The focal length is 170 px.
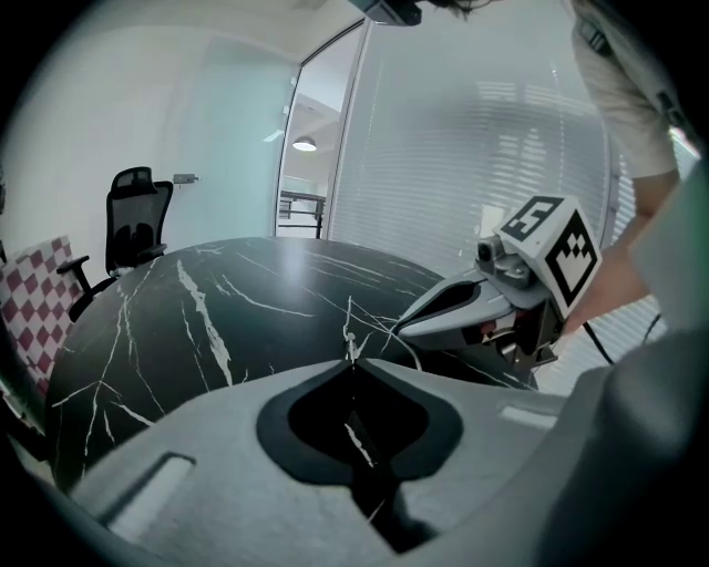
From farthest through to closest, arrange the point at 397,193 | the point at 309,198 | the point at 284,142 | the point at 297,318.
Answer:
the point at 309,198 → the point at 284,142 → the point at 397,193 → the point at 297,318

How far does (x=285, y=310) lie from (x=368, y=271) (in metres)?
0.240

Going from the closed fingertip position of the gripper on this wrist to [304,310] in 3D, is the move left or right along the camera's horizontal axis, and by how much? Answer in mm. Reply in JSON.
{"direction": "left", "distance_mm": 78}

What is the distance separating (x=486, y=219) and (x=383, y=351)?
527 millimetres

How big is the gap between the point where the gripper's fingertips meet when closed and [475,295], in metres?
0.109

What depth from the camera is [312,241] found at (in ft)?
2.005

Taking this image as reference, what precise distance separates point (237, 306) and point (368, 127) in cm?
90.6

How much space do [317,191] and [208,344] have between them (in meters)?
3.446

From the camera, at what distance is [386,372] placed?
8.3 cm

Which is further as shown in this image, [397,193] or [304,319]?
[397,193]

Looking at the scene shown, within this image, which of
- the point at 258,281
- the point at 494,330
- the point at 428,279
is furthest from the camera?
the point at 428,279

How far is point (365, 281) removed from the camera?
350 mm

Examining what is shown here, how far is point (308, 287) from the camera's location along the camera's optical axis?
28.7cm

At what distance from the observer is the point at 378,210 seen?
690 millimetres

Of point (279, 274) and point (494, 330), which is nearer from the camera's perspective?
point (494, 330)

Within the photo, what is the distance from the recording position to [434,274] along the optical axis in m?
0.494

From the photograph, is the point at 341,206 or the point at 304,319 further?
the point at 341,206

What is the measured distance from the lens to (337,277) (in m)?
0.346

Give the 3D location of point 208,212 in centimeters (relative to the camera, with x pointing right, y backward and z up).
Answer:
(-120.4, -106.9, 56.9)

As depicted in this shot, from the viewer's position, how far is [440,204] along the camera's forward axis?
515mm

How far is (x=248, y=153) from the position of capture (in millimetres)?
1092

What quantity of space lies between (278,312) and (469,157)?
26.95 inches

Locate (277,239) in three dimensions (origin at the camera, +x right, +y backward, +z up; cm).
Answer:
(-27.5, -56.0, 14.7)

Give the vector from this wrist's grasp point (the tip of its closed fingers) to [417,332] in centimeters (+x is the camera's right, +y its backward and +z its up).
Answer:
(4.7, -2.9, 0.7)

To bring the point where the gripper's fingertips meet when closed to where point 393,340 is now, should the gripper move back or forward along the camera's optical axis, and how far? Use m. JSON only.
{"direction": "forward", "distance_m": 0.089}

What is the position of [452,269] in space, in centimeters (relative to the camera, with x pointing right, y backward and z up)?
(33.8, -52.7, 3.8)

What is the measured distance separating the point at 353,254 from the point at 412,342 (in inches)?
16.55
